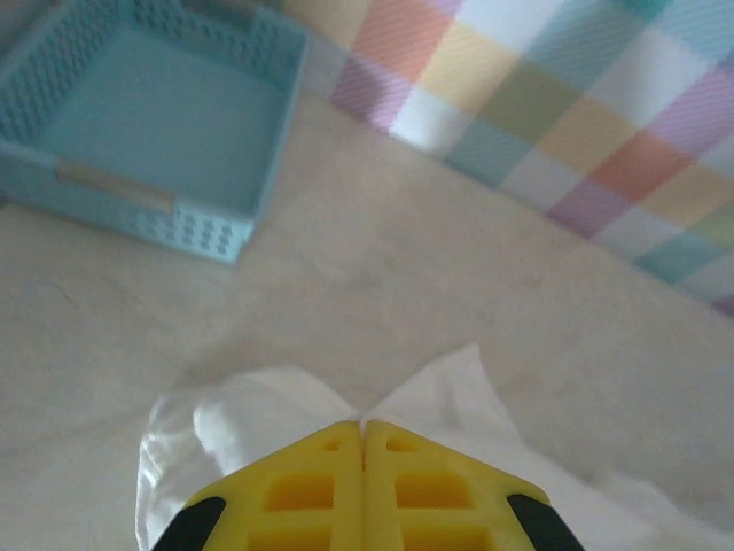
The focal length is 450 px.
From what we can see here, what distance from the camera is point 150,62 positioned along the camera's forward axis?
0.491 meters

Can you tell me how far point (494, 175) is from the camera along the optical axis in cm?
62.6

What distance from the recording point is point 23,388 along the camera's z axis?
0.305 m

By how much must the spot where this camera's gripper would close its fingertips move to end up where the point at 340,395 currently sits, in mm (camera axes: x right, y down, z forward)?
(-19, 68, 300)

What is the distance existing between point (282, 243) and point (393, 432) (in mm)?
379

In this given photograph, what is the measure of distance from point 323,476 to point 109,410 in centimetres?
31.0

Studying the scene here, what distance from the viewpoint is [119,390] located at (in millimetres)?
327

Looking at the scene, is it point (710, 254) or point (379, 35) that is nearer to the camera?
point (379, 35)

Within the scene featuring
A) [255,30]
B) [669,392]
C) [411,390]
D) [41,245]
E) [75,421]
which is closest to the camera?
[75,421]

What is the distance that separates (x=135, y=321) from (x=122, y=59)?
0.306m

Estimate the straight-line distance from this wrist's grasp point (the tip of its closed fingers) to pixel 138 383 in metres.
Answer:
0.297

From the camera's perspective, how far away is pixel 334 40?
52.3 centimetres

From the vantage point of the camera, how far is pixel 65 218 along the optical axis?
374 mm

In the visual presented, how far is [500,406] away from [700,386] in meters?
0.348

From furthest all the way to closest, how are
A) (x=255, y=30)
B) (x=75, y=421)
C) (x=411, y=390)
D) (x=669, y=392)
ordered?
1. (x=669, y=392)
2. (x=255, y=30)
3. (x=411, y=390)
4. (x=75, y=421)

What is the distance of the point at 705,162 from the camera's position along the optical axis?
0.550m

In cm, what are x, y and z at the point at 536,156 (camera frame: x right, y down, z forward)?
(23.2, -15.8, 59.1)

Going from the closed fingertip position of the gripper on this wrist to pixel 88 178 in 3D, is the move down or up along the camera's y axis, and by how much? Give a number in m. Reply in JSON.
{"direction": "up", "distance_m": 0.104}

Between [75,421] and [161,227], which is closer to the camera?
[75,421]

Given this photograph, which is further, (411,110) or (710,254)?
(710,254)

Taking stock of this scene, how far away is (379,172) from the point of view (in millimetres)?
558

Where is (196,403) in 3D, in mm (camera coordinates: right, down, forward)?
(-125, 97, 343)

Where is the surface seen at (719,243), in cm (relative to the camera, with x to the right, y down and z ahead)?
(51.8, -4.8, 64.2)

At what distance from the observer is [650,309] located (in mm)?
643

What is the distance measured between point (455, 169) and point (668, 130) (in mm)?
252

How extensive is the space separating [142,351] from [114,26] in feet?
1.201

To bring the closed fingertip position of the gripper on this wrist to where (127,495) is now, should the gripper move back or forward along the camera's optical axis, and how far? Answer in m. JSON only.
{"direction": "forward", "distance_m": 0.206}
